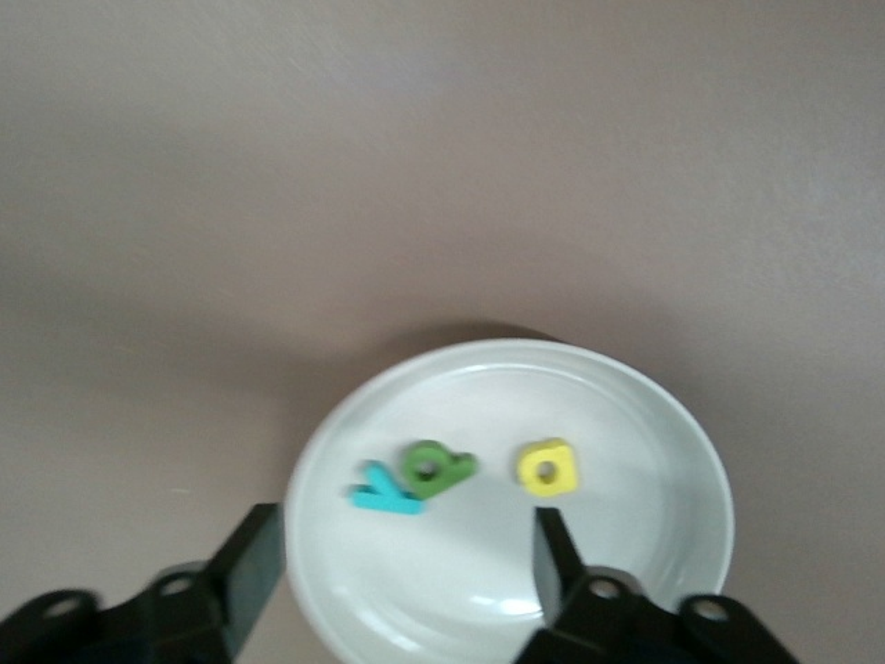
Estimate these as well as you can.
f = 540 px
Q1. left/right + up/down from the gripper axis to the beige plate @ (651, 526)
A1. Move the gripper 0.109 m to the right and 0.041 m down.

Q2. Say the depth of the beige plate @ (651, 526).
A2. Roughly 0.251 m.

